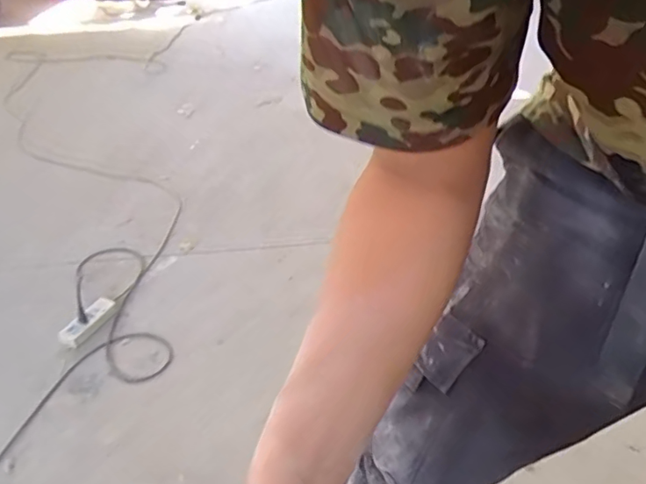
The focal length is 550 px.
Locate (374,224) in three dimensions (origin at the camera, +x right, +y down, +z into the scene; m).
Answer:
(0.034, -0.011, 0.364)

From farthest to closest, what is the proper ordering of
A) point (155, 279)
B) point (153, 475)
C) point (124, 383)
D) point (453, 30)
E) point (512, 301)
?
point (155, 279), point (124, 383), point (153, 475), point (512, 301), point (453, 30)

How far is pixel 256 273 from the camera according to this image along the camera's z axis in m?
1.592

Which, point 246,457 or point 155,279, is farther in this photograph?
point 155,279

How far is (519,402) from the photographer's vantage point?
0.534 metres

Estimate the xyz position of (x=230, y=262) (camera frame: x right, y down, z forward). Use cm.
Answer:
(-27.3, 6.1, 161.0)

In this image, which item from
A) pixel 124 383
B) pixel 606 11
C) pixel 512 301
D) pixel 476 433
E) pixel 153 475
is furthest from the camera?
pixel 124 383

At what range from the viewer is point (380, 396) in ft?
1.125

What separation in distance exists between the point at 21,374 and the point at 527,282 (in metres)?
1.249

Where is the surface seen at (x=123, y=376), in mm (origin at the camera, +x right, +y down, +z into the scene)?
(-459, 310, 1257)

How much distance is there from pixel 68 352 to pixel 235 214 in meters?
0.680

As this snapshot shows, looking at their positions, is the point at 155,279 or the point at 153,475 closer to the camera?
the point at 153,475

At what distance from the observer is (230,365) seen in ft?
4.211

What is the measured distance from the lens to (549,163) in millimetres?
459

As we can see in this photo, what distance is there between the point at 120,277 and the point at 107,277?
0.110ft

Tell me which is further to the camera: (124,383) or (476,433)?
(124,383)

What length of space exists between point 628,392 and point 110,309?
123.4 cm

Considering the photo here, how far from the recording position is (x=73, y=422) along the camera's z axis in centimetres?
116.6

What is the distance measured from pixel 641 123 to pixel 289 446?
250 millimetres

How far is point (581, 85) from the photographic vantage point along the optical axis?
273mm

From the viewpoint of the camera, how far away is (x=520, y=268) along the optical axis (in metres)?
0.503

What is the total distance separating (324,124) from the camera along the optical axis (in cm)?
34.5

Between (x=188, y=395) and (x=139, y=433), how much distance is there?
125 mm
